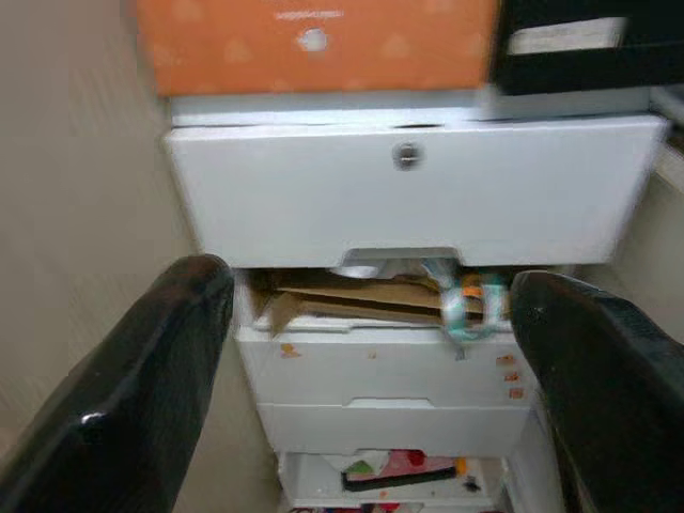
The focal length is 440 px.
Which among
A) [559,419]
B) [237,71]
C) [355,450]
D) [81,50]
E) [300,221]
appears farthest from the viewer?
[355,450]

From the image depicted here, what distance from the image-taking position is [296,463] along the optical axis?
820mm

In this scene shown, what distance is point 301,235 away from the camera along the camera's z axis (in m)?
0.46

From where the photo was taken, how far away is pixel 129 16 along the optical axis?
0.34m

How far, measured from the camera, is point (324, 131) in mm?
389

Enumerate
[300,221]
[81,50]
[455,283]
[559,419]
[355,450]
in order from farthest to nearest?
[355,450]
[455,283]
[300,221]
[81,50]
[559,419]

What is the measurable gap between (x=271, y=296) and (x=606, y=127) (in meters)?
0.42

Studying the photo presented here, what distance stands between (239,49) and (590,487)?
38.0cm

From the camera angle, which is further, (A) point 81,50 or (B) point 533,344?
(A) point 81,50

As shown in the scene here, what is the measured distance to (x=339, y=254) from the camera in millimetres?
468

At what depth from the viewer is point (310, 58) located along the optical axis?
36.1cm

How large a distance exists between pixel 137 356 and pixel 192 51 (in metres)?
0.37

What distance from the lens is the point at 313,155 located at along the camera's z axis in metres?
0.40

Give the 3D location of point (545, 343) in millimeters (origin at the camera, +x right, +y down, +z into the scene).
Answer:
(40, 18, 88)

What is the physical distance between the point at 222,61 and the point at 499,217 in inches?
11.41

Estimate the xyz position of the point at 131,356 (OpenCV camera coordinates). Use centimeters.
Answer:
(-3.1, 1.5, 6.3)

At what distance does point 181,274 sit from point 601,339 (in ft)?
0.25

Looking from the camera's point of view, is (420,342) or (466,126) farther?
(420,342)

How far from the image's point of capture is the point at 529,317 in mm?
94

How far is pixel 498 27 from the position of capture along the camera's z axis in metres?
0.33

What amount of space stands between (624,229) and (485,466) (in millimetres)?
569

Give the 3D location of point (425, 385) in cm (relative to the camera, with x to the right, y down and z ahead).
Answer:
(11.1, 18.2, 61.2)

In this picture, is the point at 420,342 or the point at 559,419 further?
the point at 420,342
